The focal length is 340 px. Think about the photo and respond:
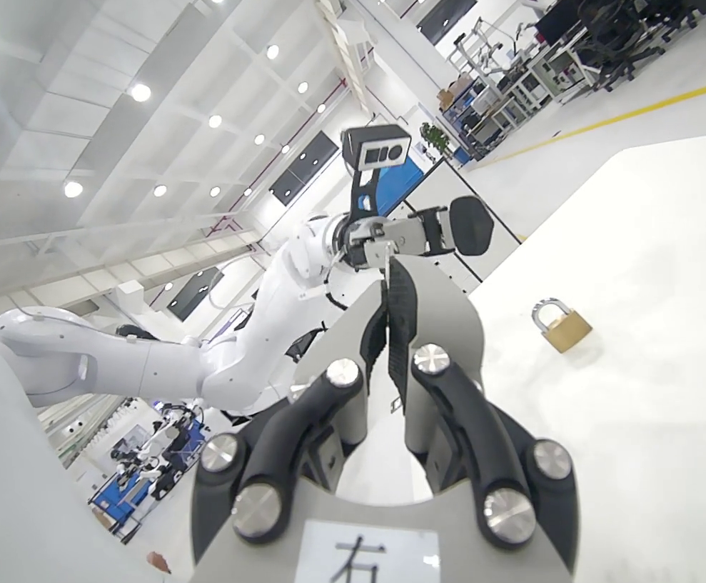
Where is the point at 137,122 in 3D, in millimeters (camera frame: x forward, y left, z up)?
(3836, 2517, 1971)

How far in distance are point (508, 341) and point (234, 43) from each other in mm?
5156

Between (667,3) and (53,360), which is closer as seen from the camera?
(53,360)

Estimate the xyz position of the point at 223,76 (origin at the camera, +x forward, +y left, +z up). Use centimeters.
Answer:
(436.9, 172.4, 287.5)

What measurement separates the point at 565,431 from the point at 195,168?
19.827 feet

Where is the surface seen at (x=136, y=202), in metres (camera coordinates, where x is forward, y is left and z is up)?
(4.911, 3.166, 1.307)

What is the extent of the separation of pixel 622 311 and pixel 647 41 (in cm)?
494.5

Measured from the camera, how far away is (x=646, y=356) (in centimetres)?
27.9

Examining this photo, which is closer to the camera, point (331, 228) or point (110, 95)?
point (331, 228)

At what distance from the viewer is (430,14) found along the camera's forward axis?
5663 millimetres

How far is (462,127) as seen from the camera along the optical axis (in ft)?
18.055

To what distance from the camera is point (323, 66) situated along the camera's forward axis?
18.508 ft

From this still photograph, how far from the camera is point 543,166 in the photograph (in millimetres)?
3449

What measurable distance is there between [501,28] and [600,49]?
2760 mm

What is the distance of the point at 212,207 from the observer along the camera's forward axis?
627.5 centimetres

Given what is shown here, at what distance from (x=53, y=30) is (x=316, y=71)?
154.47 inches

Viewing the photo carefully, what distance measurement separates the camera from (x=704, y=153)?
37.8 cm

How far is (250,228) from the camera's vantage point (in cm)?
643.4

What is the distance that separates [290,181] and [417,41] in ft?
9.878

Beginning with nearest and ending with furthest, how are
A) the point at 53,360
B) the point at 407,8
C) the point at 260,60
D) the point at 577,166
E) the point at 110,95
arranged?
the point at 53,360
the point at 577,166
the point at 110,95
the point at 260,60
the point at 407,8

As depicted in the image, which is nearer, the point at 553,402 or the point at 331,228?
the point at 553,402

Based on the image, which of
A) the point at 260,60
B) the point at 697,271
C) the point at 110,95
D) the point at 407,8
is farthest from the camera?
the point at 407,8

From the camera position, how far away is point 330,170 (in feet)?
18.919
